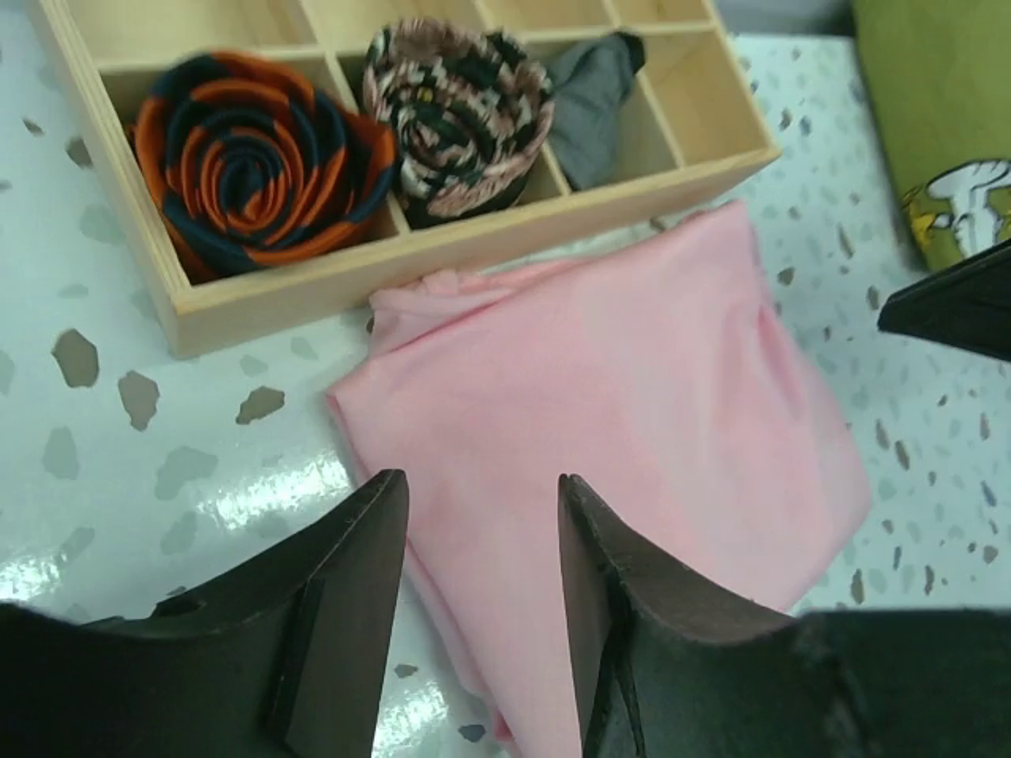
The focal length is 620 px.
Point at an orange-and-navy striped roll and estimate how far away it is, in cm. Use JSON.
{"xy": [264, 174], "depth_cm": 21.3}
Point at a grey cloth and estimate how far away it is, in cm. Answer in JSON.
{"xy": [594, 71], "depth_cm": 28.1}
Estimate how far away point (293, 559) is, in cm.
9.0
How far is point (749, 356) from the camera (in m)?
0.333
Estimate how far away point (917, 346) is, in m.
0.450
